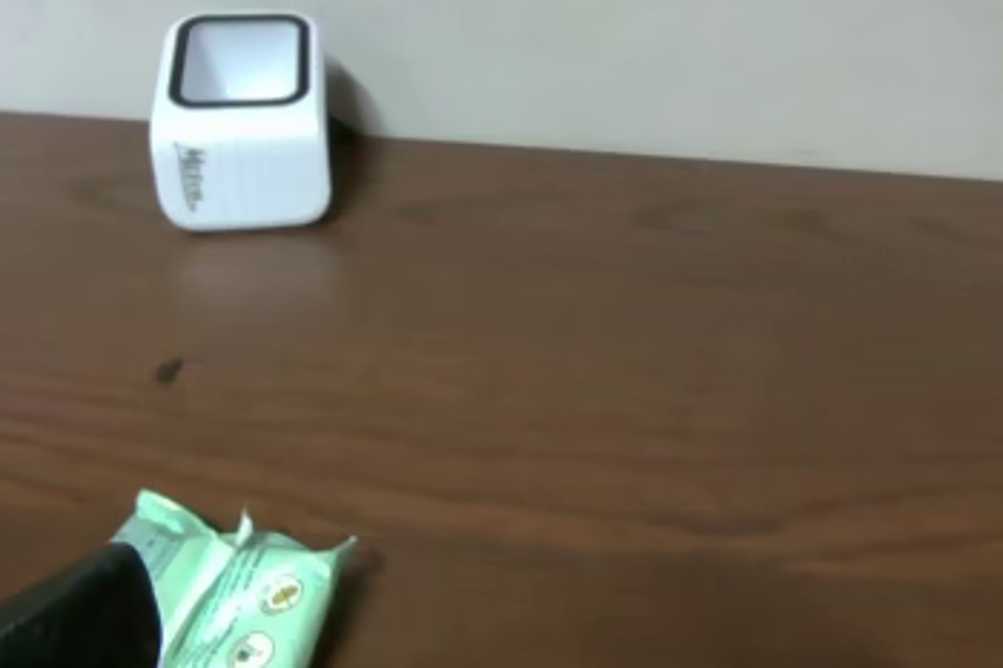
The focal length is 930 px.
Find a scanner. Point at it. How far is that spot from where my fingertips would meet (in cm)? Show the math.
Where the fingertips would meet: pixel (605, 621), depth ≈ 9.5 cm
Scanner: pixel (242, 121), depth ≈ 47.6 cm
Forward = object depth − fingertip depth = 47.6 − 9.5 = 38.1 cm
Right of the fingertips ≈ -18.7 cm
Down from the fingertips ≈ -11.6 cm
Straight-line distance = √(forward² + right² + down²) = √(38.1² + (-18.7)² + (-11.6)²) = 44.0 cm
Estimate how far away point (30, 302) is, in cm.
43.5
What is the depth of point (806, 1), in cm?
56.2
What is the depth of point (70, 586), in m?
0.085
